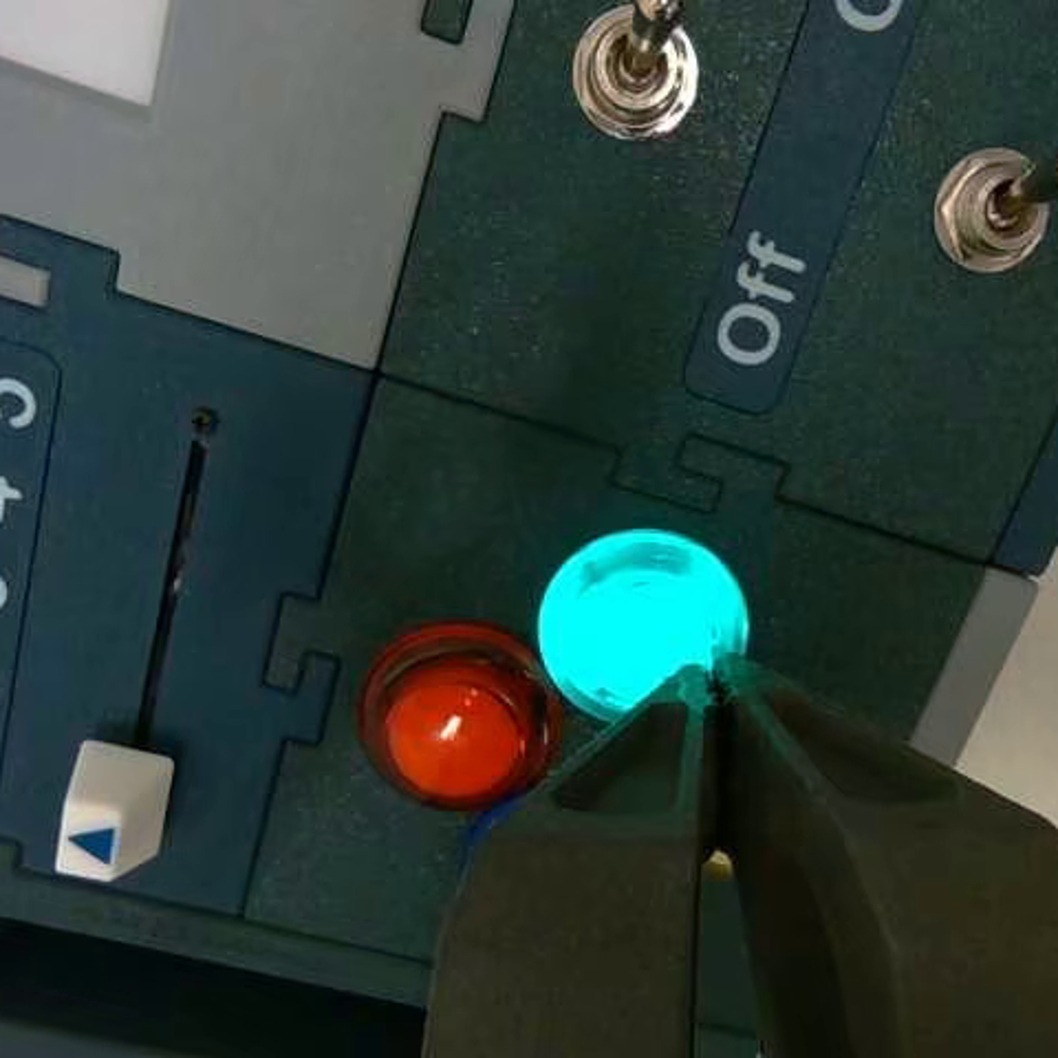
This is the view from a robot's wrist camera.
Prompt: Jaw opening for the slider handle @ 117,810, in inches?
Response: 0.6 inches

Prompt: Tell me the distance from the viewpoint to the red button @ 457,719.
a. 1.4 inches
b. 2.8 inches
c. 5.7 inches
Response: c.

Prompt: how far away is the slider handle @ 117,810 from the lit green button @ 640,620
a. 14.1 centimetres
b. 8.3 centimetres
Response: b.

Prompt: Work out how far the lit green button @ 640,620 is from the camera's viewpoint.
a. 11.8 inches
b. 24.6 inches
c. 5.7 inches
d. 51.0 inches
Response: c.

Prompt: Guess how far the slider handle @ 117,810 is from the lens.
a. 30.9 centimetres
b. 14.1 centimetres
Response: b.

